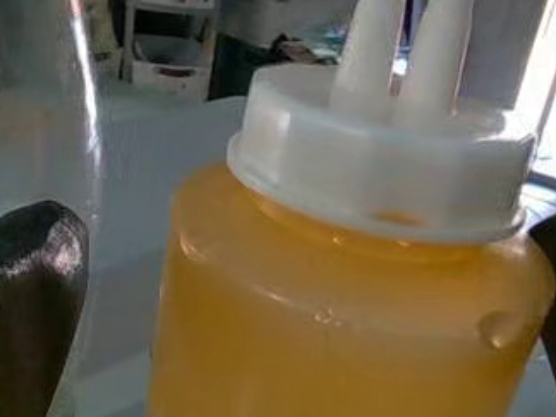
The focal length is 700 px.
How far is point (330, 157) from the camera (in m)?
0.07
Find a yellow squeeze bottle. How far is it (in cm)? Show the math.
Location: (357, 292)
Edge pixels: (169, 253), (550, 304)
Apparent size = √((550 - 169)² + (304 - 253)²) = 384 px
Physical size ≈ 4.5 cm
Distance from the camera = focal length × physical size / apparent size = 700 × 4.5 / 384 = 8.2 cm
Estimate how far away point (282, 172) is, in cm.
7.7
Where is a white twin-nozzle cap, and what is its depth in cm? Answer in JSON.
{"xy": [417, 163], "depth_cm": 7.3}
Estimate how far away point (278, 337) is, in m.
0.08
